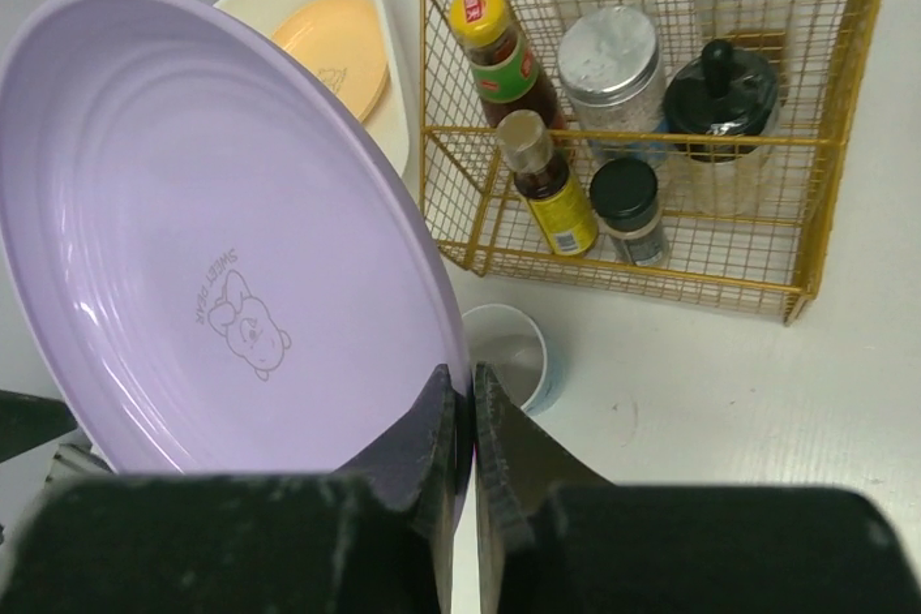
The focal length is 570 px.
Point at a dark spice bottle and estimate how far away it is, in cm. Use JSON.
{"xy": [508, 73], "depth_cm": 33.9}
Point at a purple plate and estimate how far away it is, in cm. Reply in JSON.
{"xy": [231, 282], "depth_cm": 19.3}
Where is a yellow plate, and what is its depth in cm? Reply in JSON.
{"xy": [332, 37], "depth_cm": 67.2}
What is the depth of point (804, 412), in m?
0.396
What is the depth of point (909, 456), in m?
0.367
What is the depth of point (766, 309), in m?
0.421
